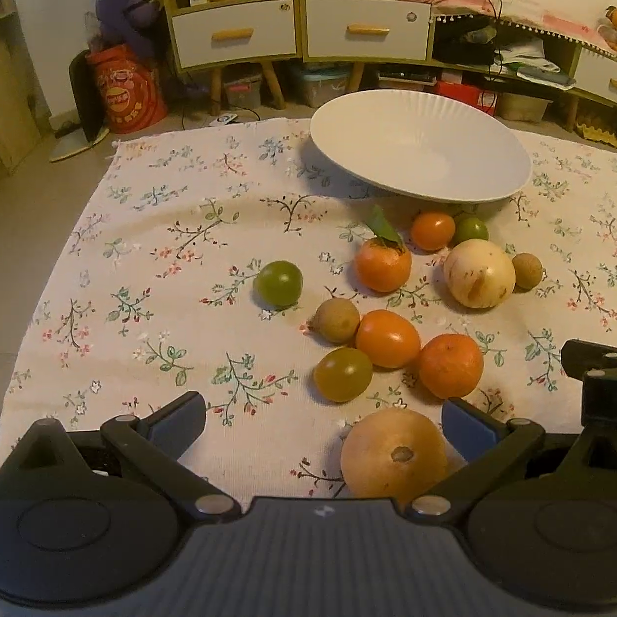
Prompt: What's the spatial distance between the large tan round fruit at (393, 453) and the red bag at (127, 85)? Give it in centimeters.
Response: approx. 134 cm

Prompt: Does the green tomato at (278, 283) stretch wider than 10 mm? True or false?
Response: true

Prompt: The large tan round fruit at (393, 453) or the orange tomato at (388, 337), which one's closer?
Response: the large tan round fruit

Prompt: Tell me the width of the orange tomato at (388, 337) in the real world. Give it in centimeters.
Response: approx. 4 cm

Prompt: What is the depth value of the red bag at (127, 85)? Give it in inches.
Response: approx. 37 in

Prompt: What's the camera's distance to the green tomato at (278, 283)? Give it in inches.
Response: approx. 9 in

